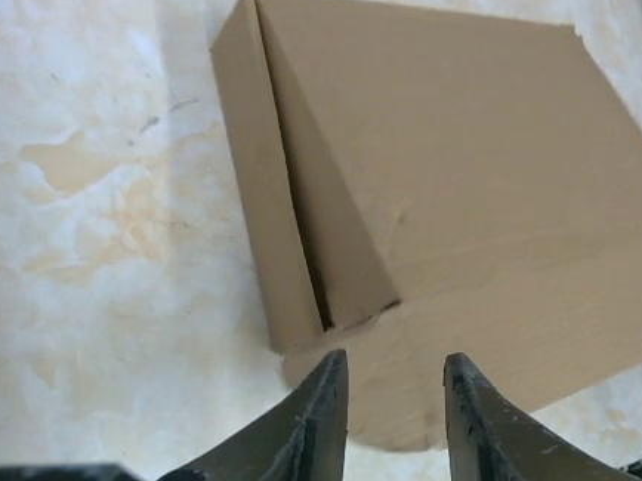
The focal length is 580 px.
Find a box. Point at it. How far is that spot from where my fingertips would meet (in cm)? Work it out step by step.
Where the fingertips would meet: pixel (403, 367), depth ≈ 14.9 cm
Box: pixel (453, 187), depth ≈ 28.3 cm
Forward = object depth − fingertip depth = 28.3 − 14.9 = 13.4 cm
Right of the fingertips ≈ 2.5 cm
Down from the fingertips ≈ -7.1 cm
Distance = √(forward² + right² + down²) = √(13.4² + 2.5² + (-7.1)²) = 15.4 cm
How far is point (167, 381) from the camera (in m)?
0.296
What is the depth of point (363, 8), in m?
0.307
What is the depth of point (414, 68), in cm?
30.7
